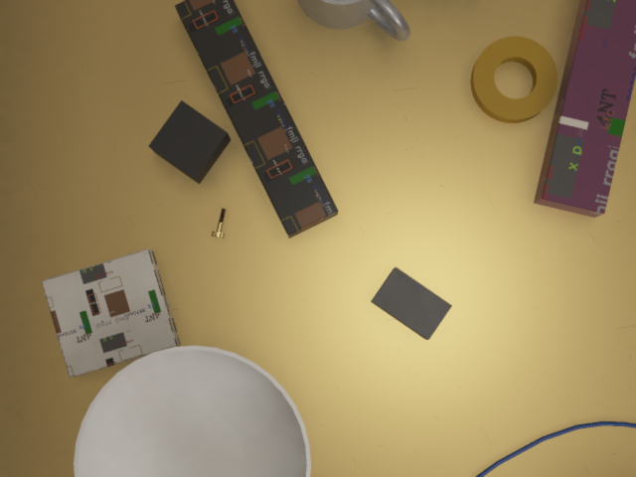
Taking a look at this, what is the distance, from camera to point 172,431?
102.4 centimetres

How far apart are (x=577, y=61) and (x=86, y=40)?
37.2 cm

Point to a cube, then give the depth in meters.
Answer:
(190, 142), 0.999 meters

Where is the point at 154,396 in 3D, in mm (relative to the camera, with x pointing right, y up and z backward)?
(-122, -117, -1016)

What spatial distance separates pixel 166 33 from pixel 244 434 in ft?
1.023

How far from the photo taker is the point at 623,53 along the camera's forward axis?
39.66 inches

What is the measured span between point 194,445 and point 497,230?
0.281 metres

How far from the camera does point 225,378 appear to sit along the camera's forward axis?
39.76 inches

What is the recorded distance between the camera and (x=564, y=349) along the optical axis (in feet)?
3.385

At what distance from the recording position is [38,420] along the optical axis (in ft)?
3.373

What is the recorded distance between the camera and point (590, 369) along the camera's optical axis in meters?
1.031

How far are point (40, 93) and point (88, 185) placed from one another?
0.080 meters

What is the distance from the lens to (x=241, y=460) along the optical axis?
1.022m

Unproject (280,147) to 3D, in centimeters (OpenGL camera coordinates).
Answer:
(-2.7, 6.7, -100.1)

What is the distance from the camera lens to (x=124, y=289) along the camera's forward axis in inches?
39.56
